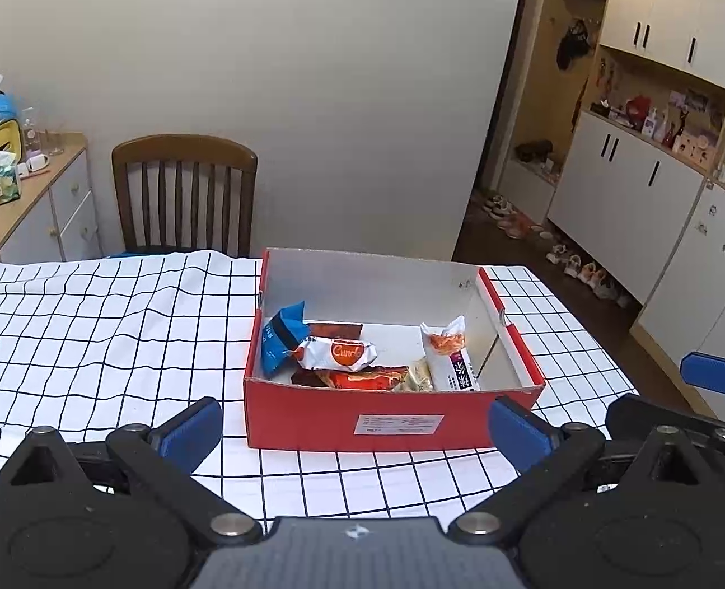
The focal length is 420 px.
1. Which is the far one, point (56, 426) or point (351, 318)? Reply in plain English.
Point (351, 318) sits farther back.
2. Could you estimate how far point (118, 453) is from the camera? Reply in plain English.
It's roughly 7.5 cm from the lens.
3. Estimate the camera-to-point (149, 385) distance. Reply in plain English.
Roughly 41.5 cm from the viewpoint.
